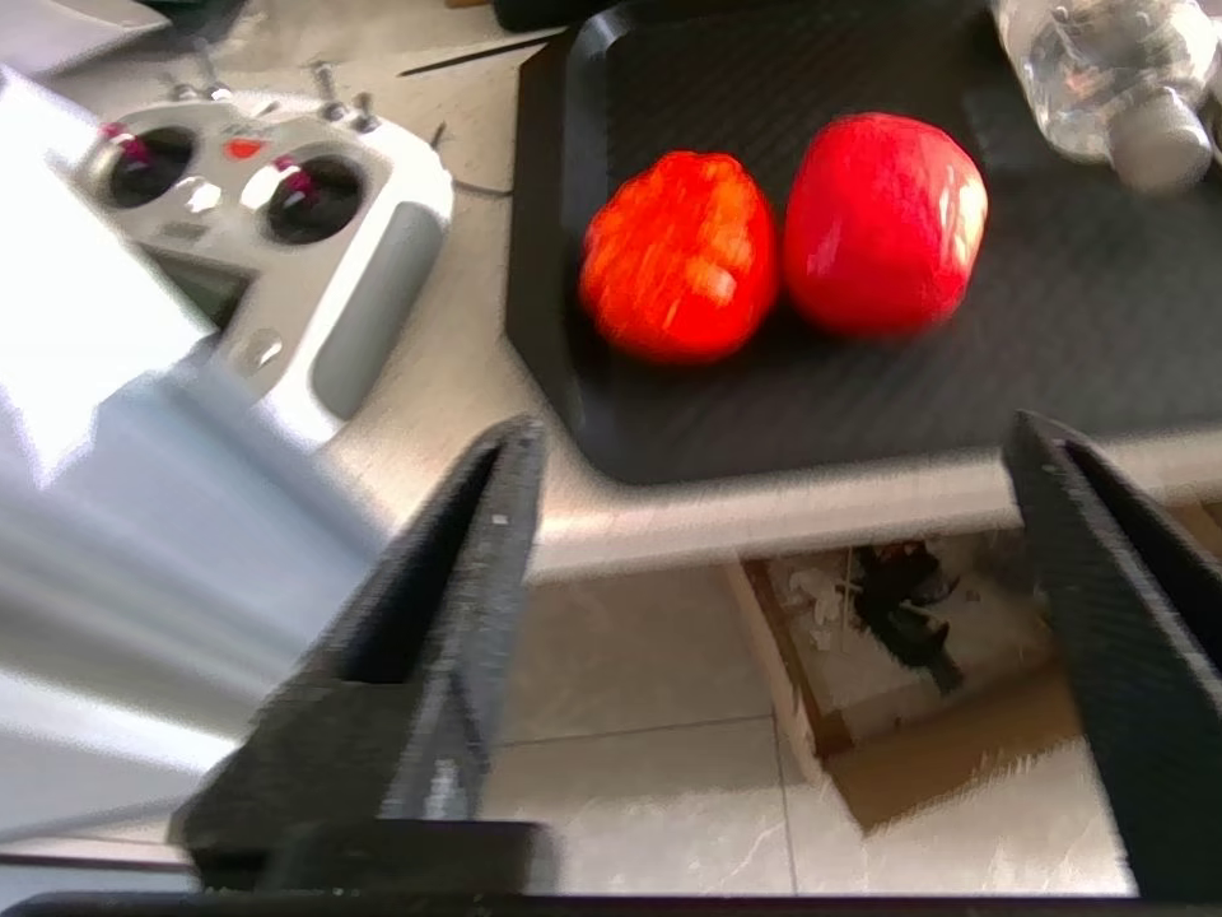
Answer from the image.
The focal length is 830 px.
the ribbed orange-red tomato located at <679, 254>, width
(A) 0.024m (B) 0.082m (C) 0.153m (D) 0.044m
B

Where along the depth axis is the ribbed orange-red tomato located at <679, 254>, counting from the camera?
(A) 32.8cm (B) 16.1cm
A

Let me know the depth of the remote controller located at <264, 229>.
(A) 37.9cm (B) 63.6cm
A

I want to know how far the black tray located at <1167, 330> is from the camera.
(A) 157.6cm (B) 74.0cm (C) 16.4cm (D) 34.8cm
D

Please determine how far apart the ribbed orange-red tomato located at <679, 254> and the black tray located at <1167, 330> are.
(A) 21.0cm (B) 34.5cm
A

